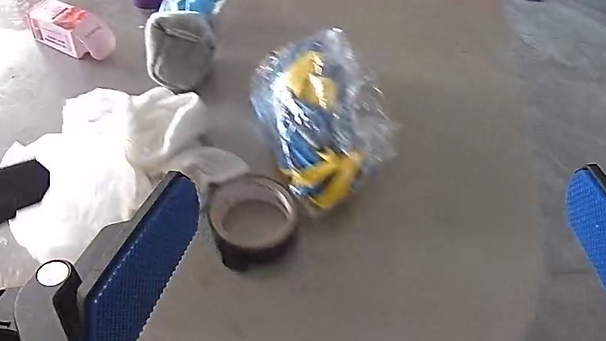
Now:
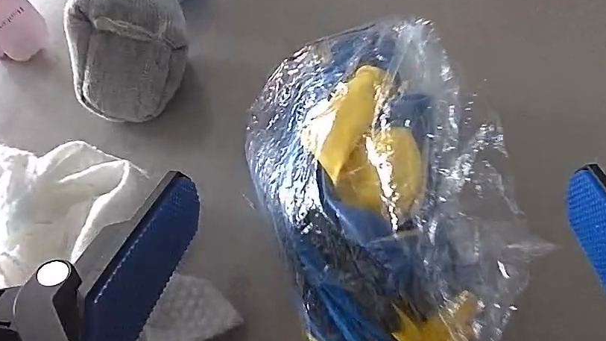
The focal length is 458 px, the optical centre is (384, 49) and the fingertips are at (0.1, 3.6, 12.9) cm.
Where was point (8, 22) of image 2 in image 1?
[92, 33]
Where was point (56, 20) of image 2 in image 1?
[115, 38]
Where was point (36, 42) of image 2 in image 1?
[108, 47]
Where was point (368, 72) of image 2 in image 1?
[311, 54]
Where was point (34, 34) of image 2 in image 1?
[107, 43]
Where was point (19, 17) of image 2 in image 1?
[99, 31]
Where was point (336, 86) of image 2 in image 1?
[301, 57]
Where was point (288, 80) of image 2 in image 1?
[272, 61]
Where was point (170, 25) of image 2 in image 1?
[208, 34]
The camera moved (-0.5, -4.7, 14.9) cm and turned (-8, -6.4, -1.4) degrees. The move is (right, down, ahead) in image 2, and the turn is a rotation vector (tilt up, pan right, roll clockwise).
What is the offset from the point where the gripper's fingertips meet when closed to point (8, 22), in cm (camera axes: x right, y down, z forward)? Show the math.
Match in image 1: (92, 33)
Lens distortion: too large to triangulate
Estimated depth ≈ 17.0 cm
Right of the camera ≈ -18.7 cm
Down from the camera ≈ -1.4 cm
Offset = (right, down, depth) − fingertips = (-18.7, -1.4, 17.0) − (0.1, 3.6, 12.9) = (-18.8, -5.0, 4.1) cm
Between the fingers? no
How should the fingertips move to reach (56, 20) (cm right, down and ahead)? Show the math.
Match in image 1: (115, 38)
Lens distortion: too large to triangulate
Estimated depth ≈ 20.9 cm
Right of the camera ≈ -18.5 cm
Down from the camera ≈ -1.6 cm
Offset = (right, down, depth) − fingertips = (-18.5, -1.6, 20.9) − (0.1, 3.6, 12.9) = (-18.6, -5.2, 8.0) cm
Between the fingers? no
